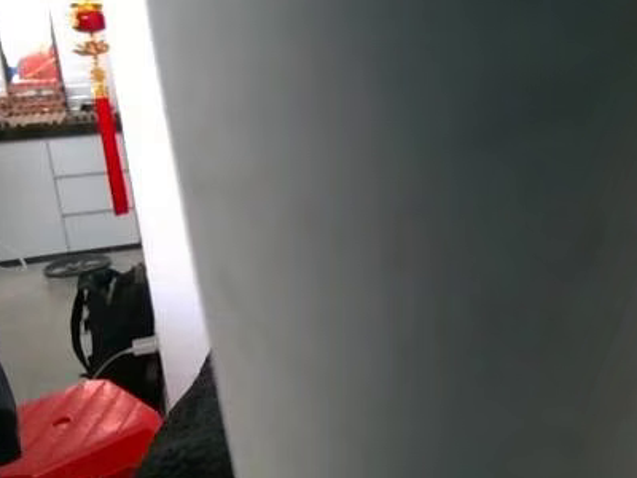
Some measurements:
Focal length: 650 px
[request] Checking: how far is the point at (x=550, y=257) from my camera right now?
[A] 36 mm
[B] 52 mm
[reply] [B] 52 mm
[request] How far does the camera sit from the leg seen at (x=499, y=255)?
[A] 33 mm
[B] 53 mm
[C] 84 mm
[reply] [B] 53 mm
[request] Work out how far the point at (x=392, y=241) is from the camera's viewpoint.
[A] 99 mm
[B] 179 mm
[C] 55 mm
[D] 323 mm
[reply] [C] 55 mm
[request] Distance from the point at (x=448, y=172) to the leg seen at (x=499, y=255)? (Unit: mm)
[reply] 8 mm
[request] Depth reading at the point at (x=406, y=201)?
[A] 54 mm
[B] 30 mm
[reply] [A] 54 mm
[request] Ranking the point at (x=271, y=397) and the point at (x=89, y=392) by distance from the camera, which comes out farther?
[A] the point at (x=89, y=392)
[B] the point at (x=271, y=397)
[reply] [A] the point at (x=89, y=392)
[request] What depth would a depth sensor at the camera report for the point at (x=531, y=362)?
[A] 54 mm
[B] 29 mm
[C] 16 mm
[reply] [A] 54 mm
